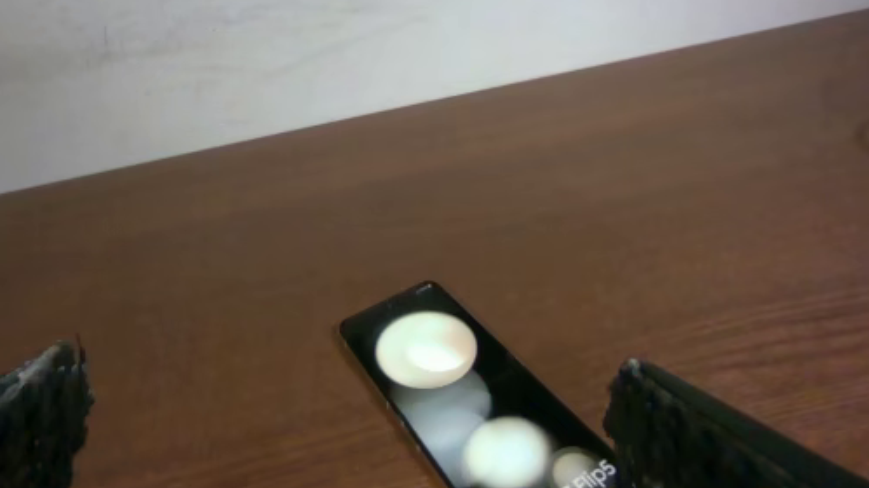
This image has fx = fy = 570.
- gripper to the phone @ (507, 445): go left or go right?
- Right.
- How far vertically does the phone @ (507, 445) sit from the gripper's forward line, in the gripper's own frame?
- Down by 14.9 cm.
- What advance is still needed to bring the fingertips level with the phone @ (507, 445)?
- 11.1 cm.
